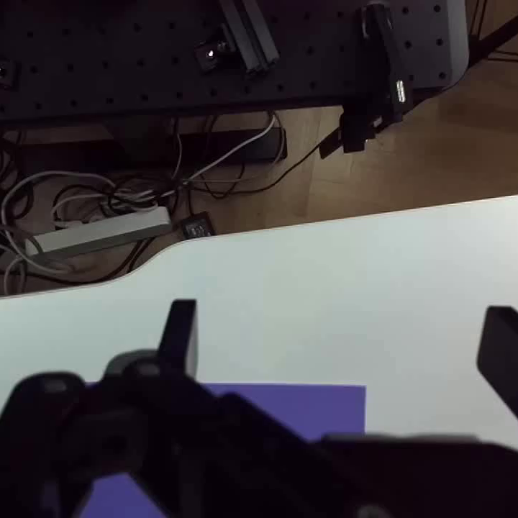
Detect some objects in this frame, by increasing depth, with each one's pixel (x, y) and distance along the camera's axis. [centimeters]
1. black clamp: [244, 35], 47.9 cm
2. purple sheet: [312, 411], 52.0 cm
3. white power strip: [108, 232], 116.2 cm
4. black power adapter: [199, 225], 120.0 cm

